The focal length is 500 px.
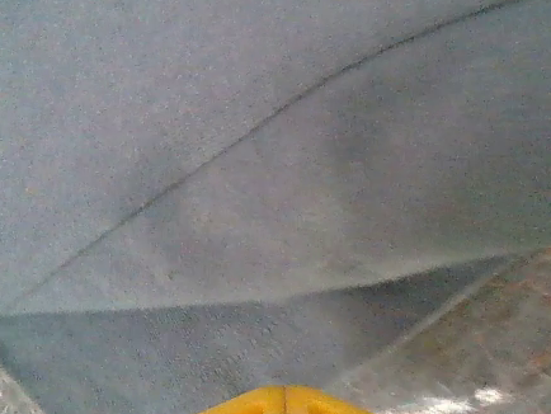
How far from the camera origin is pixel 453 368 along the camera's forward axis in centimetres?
10.7

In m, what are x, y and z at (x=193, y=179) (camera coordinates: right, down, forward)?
(-0.020, -0.007, 0.122)

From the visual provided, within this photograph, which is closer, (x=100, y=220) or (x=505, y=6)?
(x=505, y=6)

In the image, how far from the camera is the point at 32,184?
0.458 feet

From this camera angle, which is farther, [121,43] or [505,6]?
[121,43]

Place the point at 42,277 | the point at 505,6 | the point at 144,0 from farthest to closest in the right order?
the point at 42,277
the point at 144,0
the point at 505,6

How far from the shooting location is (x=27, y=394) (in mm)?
152

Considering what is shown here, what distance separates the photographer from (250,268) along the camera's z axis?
12.0 centimetres

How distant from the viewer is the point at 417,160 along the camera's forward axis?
4.08 inches

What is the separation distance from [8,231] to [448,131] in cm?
12.4

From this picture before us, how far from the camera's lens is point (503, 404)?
10.4 cm

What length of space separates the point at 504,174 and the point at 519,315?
3.0cm

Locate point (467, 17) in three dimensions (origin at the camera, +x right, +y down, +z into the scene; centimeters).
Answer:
(3.8, -3.7, 9.7)

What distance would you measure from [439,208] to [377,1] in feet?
0.146

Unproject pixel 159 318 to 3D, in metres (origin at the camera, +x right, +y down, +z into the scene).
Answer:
(-0.031, 0.030, 0.132)

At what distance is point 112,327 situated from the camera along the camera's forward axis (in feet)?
0.451

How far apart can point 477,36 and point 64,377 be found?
0.141 meters

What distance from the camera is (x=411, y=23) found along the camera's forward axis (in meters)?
0.100

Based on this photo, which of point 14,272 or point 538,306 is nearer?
point 538,306

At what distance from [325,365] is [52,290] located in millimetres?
81

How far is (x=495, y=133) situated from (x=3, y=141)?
0.128 metres

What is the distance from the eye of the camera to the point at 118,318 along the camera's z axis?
13.6 centimetres

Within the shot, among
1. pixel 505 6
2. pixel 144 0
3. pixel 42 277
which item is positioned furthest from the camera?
pixel 42 277
